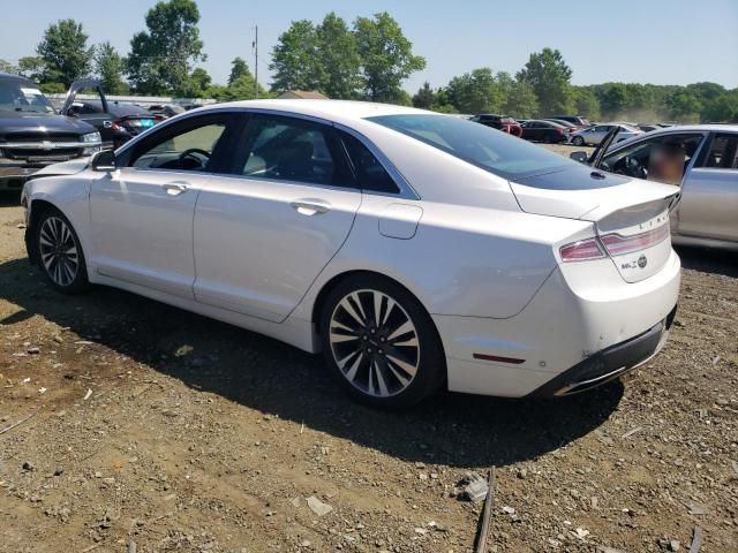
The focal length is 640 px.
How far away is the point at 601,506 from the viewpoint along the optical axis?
2.71 meters

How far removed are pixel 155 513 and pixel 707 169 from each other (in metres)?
6.31

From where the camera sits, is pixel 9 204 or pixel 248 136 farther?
pixel 9 204

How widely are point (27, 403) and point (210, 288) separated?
1.18 m

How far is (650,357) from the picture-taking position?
3203mm

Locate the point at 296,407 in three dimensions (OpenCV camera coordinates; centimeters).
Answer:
(-39, 71, 349)

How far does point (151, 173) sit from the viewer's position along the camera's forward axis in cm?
441

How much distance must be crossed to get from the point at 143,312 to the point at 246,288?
4.53 feet

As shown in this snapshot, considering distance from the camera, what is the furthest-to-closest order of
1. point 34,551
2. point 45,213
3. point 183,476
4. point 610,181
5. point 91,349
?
1. point 45,213
2. point 91,349
3. point 610,181
4. point 183,476
5. point 34,551

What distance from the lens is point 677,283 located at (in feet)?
11.2

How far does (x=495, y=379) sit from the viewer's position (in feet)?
10.0

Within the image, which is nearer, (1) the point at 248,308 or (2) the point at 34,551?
(2) the point at 34,551

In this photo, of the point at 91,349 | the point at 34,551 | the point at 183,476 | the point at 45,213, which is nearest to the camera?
the point at 34,551

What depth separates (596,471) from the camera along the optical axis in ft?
9.66

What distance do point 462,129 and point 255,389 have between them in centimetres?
198

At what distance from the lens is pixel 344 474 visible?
291 centimetres

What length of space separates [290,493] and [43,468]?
45.2 inches

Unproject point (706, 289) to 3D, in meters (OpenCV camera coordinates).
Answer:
(3.06, 0.12, 5.83)

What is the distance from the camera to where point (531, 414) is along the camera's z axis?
11.3 ft

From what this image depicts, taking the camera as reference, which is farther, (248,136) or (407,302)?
(248,136)

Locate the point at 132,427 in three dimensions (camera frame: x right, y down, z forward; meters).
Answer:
(-1.20, 0.77, 3.26)

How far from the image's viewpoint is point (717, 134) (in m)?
6.71

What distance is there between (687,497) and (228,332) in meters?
2.94
